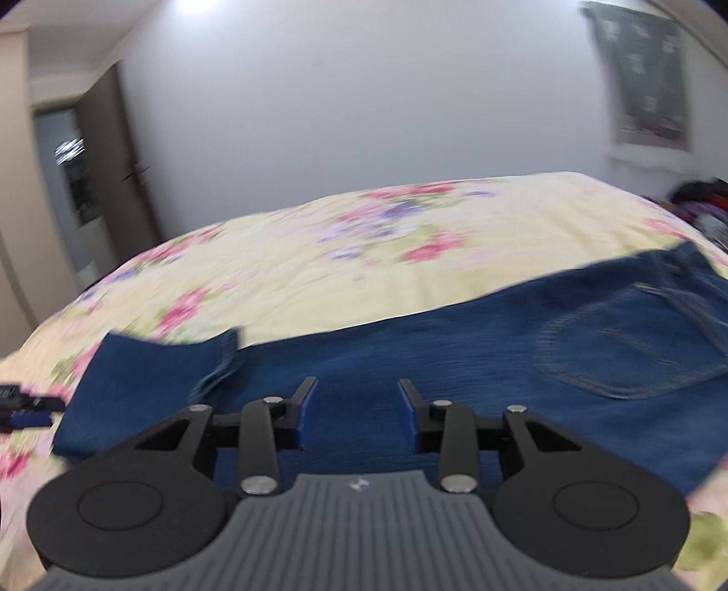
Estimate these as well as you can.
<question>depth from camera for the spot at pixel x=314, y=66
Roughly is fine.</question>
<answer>roughly 167 centimetres</answer>
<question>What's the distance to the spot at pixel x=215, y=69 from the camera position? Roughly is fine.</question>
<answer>roughly 171 centimetres</answer>
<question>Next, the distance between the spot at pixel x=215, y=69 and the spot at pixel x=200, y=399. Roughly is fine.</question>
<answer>roughly 234 centimetres</answer>
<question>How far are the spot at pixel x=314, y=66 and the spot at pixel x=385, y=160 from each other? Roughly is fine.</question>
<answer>roughly 75 centimetres</answer>
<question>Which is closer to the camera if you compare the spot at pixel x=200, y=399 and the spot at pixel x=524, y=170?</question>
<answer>the spot at pixel x=200, y=399</answer>
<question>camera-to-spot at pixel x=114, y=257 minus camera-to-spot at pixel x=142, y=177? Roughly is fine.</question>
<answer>roughly 55 centimetres</answer>
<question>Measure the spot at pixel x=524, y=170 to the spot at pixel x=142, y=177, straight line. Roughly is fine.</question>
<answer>roughly 253 centimetres</answer>
